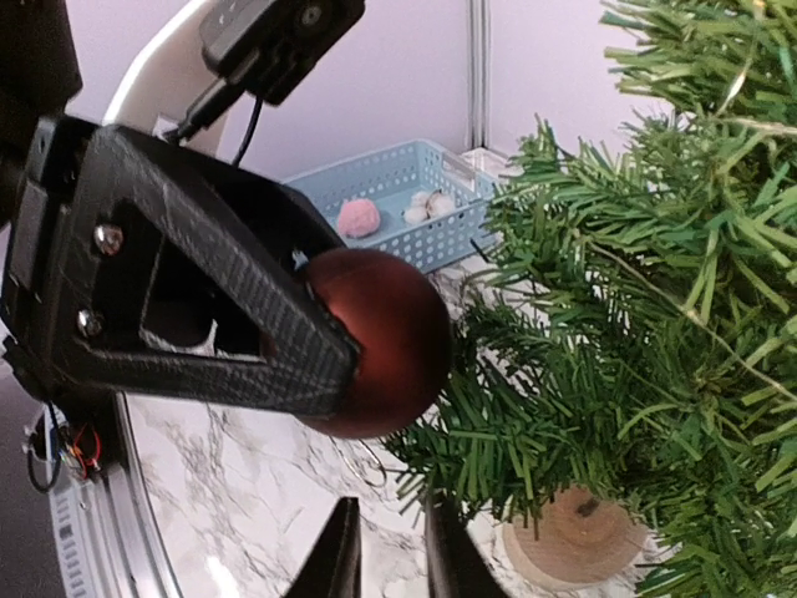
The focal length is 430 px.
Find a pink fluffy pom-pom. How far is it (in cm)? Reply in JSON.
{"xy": [358, 221], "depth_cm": 57.9}
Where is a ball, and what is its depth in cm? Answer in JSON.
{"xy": [382, 299], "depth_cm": 8.9}
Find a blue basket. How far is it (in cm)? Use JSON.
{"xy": [386, 177], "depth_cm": 65.1}
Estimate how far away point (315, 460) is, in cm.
36.6
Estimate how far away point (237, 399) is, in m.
0.083
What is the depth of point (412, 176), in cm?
67.2
